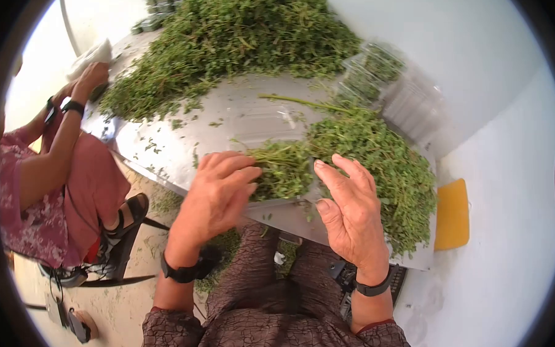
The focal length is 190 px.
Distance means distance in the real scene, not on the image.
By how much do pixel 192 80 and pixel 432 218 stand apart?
0.652 meters

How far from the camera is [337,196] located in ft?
0.659

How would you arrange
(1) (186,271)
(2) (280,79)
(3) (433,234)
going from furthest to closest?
(2) (280,79) > (3) (433,234) > (1) (186,271)

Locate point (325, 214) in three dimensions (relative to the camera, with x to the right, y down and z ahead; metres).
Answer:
(0.052, 0.045, 0.198)

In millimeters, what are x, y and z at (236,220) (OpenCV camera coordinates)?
(-52, 60, 233)

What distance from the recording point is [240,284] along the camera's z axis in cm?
38.1

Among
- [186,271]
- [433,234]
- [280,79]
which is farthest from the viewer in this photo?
[280,79]

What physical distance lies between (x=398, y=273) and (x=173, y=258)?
1.000 metres

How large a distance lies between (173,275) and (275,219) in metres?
0.181

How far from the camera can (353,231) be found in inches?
7.41

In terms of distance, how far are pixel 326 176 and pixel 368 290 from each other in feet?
0.577

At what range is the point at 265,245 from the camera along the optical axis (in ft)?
1.409

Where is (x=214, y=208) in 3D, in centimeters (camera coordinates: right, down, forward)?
(-7.4, 4.0, 20.9)

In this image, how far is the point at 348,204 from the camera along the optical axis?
193 mm

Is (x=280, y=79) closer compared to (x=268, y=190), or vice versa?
(x=268, y=190)

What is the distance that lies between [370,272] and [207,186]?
229 mm

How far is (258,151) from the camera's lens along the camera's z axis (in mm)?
282

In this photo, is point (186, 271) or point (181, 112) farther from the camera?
point (181, 112)

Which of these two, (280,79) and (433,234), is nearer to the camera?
(433,234)

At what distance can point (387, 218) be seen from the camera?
30.6 cm

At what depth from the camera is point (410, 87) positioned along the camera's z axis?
0.280m

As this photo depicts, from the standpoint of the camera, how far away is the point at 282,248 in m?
0.936

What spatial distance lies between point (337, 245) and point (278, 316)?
18.4 cm
